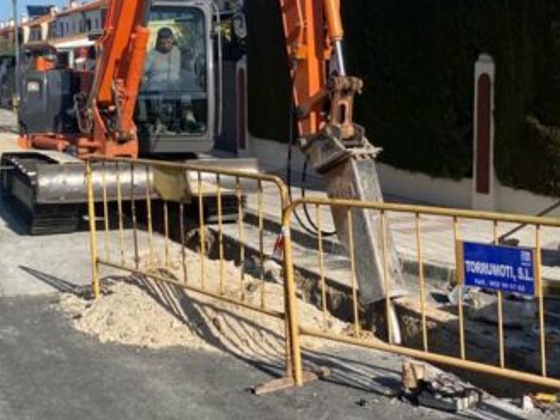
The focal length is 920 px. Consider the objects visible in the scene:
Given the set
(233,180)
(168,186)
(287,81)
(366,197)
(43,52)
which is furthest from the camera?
(287,81)

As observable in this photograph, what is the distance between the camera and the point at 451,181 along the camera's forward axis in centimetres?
1241

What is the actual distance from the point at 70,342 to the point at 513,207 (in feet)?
21.8

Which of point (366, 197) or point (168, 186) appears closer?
point (366, 197)

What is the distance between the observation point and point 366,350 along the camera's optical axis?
6378 mm

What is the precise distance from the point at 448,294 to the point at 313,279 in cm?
117

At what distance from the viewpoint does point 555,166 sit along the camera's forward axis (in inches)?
421

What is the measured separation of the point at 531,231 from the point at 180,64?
5.17 metres

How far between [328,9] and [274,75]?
1050 centimetres

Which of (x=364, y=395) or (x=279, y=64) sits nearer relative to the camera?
(x=364, y=395)

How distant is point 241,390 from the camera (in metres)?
5.58

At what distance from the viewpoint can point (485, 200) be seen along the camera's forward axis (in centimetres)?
1185

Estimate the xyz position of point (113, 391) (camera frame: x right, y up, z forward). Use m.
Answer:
(-0.99, -1.07, 5.54)

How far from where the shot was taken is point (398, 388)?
216 inches

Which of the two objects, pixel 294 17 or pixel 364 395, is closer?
pixel 364 395

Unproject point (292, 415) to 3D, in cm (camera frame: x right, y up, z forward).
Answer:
(7, -113, 515)

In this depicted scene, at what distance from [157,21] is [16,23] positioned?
72.3ft

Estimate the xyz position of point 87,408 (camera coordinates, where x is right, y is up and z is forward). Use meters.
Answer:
(-1.08, -1.11, 5.25)

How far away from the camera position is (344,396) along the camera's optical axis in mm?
5417

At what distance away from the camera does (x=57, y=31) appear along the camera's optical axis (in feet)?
210

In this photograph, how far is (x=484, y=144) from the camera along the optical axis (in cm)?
1184

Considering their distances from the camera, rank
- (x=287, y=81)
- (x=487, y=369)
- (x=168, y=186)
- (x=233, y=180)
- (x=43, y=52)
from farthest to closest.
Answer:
(x=287, y=81) > (x=43, y=52) > (x=233, y=180) > (x=168, y=186) > (x=487, y=369)

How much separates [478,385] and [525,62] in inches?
245
